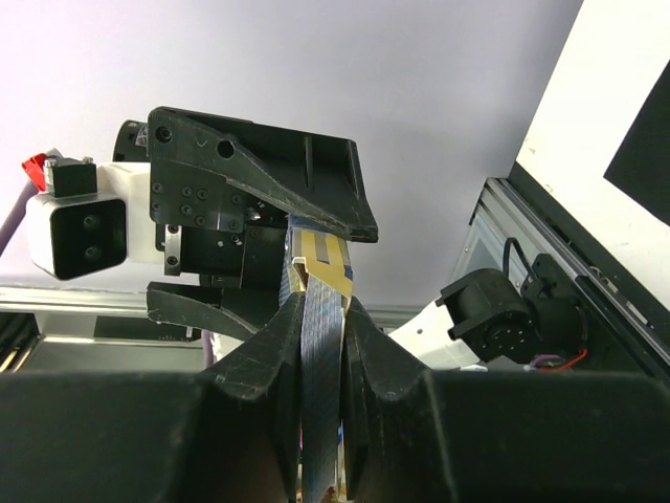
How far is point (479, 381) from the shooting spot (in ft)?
0.111

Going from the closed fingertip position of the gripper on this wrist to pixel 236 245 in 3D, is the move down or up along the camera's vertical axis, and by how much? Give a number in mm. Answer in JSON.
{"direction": "up", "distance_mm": 21}

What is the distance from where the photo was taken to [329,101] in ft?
1.891

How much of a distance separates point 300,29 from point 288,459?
54.8cm

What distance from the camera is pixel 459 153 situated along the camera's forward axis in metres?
0.642

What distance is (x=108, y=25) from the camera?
0.496 m

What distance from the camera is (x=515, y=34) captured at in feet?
1.789

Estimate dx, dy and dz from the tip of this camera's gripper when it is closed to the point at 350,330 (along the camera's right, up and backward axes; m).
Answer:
(0.007, -0.002, 0.044)

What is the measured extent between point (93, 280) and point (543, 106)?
0.773 metres

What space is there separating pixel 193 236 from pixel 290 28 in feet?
1.308

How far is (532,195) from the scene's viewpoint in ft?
1.863

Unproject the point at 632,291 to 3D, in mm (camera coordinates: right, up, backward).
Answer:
(290, -40, -394)

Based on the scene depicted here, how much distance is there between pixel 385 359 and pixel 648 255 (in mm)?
407

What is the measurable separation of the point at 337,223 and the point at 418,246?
1.955 ft

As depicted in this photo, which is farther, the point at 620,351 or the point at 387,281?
the point at 387,281

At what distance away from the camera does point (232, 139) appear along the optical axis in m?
0.185

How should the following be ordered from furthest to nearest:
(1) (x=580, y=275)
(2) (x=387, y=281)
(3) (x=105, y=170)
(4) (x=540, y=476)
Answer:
(2) (x=387, y=281), (1) (x=580, y=275), (3) (x=105, y=170), (4) (x=540, y=476)

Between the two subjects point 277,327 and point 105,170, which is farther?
point 105,170

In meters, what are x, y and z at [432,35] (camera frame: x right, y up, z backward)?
(0.132, 0.282, -0.538)

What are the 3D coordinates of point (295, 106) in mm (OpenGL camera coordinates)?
(-52, 201, -576)

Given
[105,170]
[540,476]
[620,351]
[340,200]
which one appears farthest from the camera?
[620,351]

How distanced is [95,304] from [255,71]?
511 millimetres

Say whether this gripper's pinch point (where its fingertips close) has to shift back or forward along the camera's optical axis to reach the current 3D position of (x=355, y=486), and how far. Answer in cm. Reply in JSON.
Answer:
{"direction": "back", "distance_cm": 6.7}

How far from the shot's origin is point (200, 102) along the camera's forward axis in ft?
1.838

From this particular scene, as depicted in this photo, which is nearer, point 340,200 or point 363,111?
point 340,200

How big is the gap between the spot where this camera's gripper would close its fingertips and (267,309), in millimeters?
61

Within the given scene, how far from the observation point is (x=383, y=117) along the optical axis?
0.598 m
